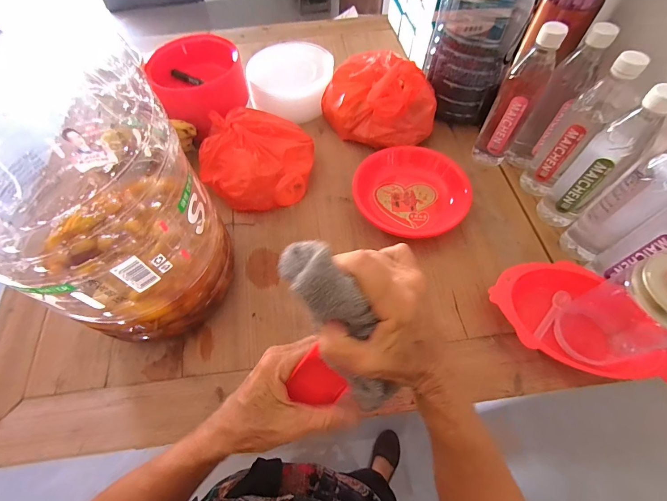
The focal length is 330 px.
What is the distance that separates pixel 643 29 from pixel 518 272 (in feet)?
1.160

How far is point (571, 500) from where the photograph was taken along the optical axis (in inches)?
27.02

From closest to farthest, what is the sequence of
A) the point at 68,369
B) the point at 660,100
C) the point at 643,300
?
the point at 643,300 < the point at 660,100 < the point at 68,369

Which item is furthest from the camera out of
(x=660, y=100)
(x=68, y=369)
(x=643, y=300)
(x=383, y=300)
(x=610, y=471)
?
(x=610, y=471)

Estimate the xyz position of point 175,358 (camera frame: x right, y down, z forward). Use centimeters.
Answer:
(-23.1, 15.8, 46.2)

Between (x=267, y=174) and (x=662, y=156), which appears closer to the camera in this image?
(x=662, y=156)

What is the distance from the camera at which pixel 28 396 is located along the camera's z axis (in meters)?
0.437

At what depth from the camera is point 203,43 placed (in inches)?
24.07

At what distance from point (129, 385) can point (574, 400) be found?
82.7cm

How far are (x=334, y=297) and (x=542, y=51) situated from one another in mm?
511

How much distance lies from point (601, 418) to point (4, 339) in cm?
102.8

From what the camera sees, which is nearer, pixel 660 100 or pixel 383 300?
pixel 383 300

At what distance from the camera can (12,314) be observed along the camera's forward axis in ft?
1.644

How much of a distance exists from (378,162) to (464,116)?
0.259 m

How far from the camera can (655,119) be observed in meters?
0.426

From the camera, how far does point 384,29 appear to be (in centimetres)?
91.0

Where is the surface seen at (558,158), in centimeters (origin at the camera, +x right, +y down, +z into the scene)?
(34.7, -14.1, 53.8)

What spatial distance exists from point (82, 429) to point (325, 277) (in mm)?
456

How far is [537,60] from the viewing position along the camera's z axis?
0.498 metres

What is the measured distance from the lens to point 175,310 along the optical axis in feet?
1.330

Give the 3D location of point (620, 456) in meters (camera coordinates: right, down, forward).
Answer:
(0.490, 0.354, 0.573)

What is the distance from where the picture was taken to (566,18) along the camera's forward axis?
49.6cm

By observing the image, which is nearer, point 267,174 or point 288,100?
point 267,174
